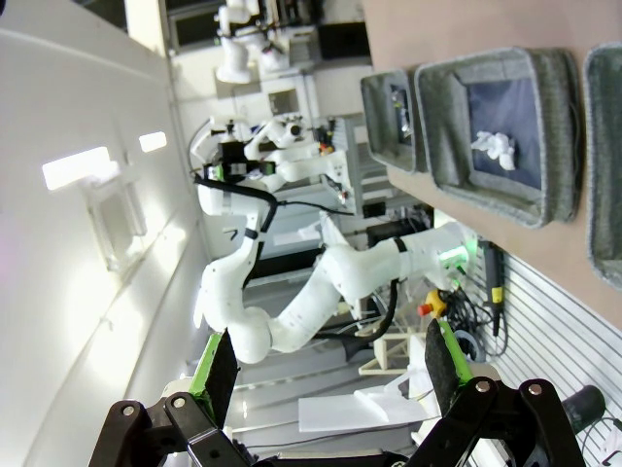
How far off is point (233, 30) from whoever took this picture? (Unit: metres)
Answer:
Point (233, 30) lies at roughly 1.80 m from the camera.
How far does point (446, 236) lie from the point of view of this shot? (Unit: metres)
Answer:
From where the picture was taken, point (446, 236) is about 0.95 m away.
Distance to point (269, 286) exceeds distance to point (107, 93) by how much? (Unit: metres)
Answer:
From the viewpoint, point (269, 286) is farther than point (107, 93) by approximately 2.67 m.
